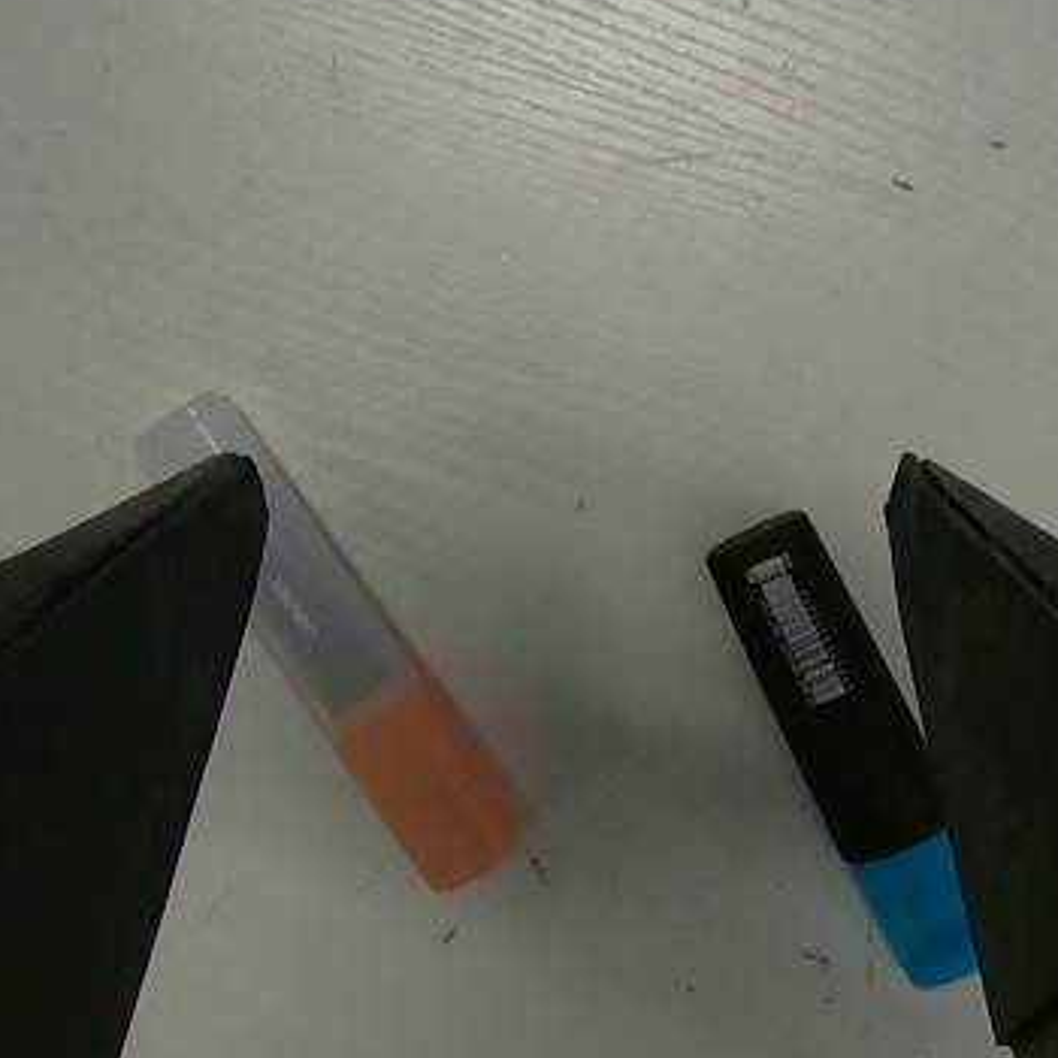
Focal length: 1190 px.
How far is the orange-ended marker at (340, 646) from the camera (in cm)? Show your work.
Real span ~ 11.7 cm
Opposite edges: (179, 412), (491, 865)
Span in pixels = sqrt((491 - 179)**2 + (865 - 412)**2) = 550 px
Distance from the camera = focal length * real span / span in pixels = 1190 * 11.7 / 550 = 25.3 cm
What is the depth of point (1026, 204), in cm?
25.5
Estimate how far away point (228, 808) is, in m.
0.266
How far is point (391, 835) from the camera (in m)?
0.266
